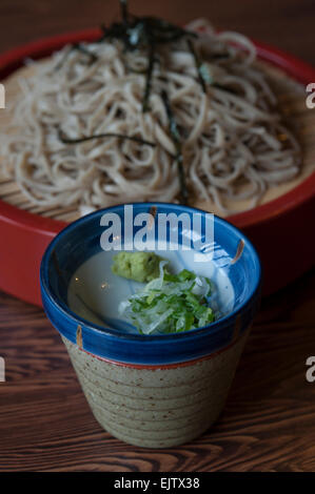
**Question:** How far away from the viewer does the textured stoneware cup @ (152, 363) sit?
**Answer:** Approximately 13.1in.

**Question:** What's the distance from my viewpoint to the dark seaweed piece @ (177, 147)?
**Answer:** It's about 17.9in away.

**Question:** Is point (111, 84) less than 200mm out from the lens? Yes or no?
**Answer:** No

